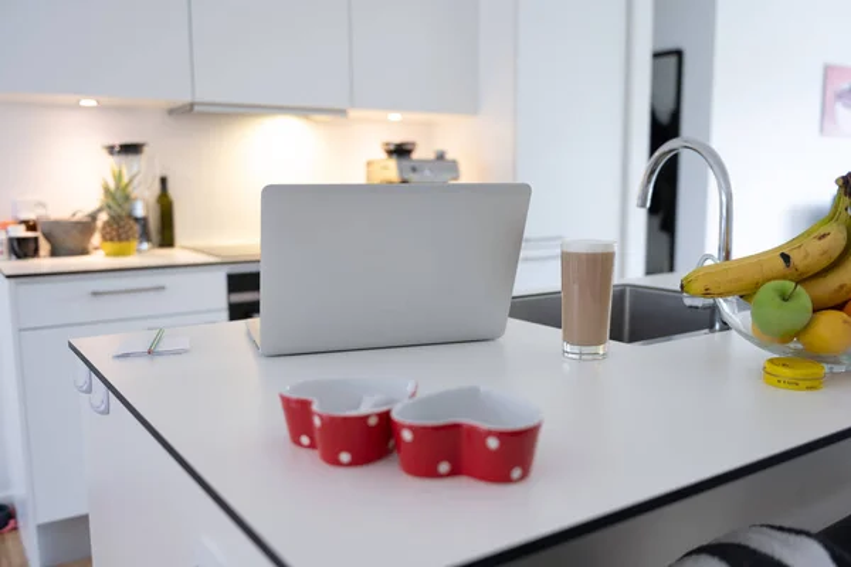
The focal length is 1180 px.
Prompt: Okay, and how long is the laptop, in feet?
Response: 1.1

Prompt: How wide is the tall glass of coffee, for grasping purposes, in feet?
Response: 0.2

Prompt: For the green apple, is its width over 0.18 feet? True or false?
Response: True.

